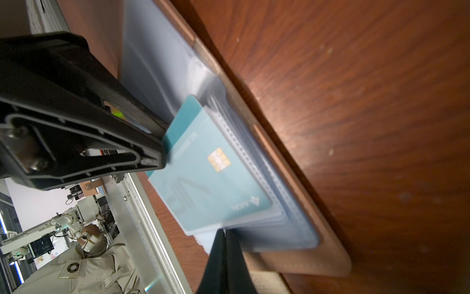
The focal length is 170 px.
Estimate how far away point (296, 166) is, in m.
0.06
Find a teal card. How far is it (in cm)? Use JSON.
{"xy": [206, 186], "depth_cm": 9.5}
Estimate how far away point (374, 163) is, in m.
0.05
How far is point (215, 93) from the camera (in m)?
0.07
